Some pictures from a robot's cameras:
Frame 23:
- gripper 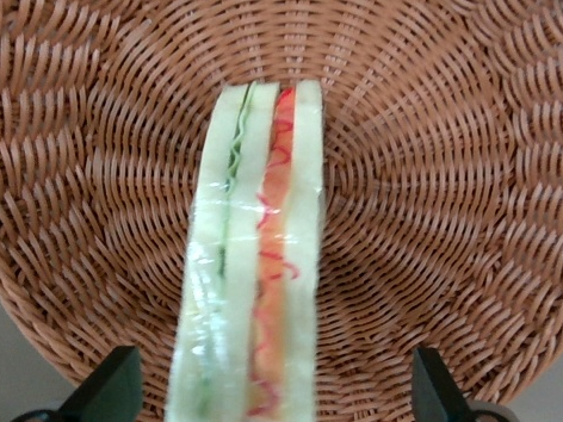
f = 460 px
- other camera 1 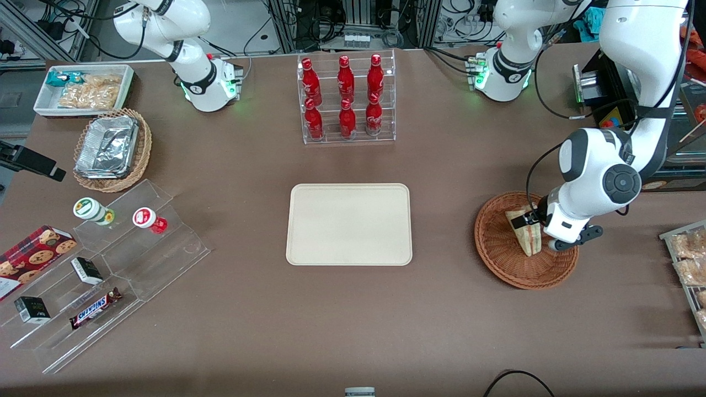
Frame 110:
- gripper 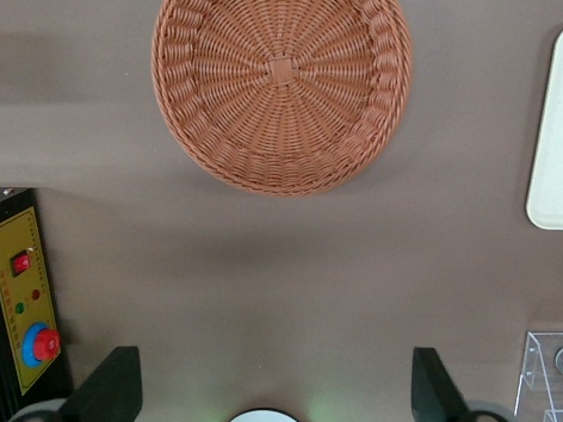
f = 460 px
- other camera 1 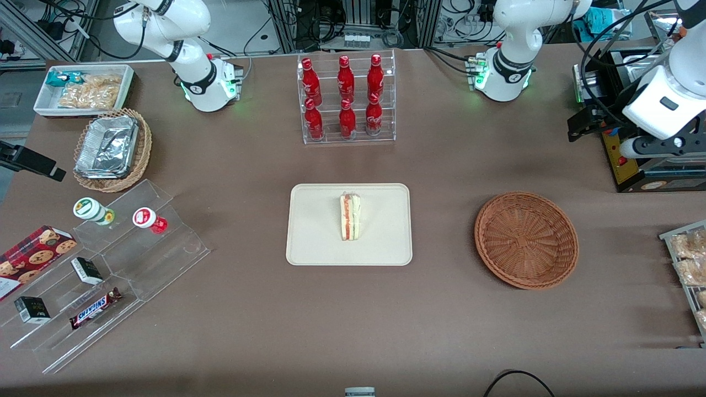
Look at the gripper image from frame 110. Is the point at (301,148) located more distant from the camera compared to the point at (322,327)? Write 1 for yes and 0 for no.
0
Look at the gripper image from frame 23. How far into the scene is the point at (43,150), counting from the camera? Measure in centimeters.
The estimated depth of the point at (43,150) from the camera is 22.8 cm.
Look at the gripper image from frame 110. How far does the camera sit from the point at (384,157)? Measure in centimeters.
By my estimate, the point at (384,157) is 59.4 cm from the camera.
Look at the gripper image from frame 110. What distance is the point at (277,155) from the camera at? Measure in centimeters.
The point at (277,155) appears at a camera distance of 59.6 cm.
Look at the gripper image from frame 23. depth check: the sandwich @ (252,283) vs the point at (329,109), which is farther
Out of the sandwich @ (252,283) and the point at (329,109), the one further from the camera is the point at (329,109).
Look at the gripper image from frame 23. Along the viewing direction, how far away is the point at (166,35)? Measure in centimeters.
The range from the camera to the point at (166,35) is 22.2 cm.
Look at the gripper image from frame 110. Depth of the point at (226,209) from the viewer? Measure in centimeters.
Along the camera's viewing axis, the point at (226,209) is 63.5 cm out.
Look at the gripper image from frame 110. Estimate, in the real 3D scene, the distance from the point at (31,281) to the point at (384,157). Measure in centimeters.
From the point at (31,281) to the point at (384,157) it is 49.4 cm.
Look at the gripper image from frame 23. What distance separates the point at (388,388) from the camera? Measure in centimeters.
Along the camera's viewing axis, the point at (388,388) is 25.2 cm out.
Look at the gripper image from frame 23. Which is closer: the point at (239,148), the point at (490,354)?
Between the point at (239,148) and the point at (490,354), the one that comes first in depth is the point at (239,148).
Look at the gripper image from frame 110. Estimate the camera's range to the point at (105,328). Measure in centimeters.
The point at (105,328) lies at roughly 71.2 cm from the camera.
